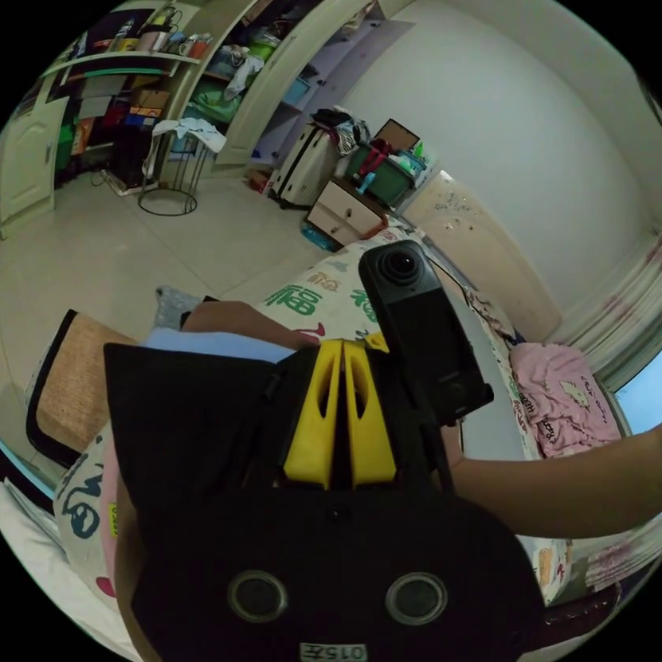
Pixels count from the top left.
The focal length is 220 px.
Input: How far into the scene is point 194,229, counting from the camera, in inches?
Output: Approximately 54.9 in.
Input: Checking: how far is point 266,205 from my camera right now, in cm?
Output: Approximately 214.5 cm.
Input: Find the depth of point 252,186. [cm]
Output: Approximately 224.5 cm.
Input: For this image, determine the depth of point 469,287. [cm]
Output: Approximately 208.8 cm.
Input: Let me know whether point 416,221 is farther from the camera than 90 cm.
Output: Yes.
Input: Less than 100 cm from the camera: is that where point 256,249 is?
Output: No.
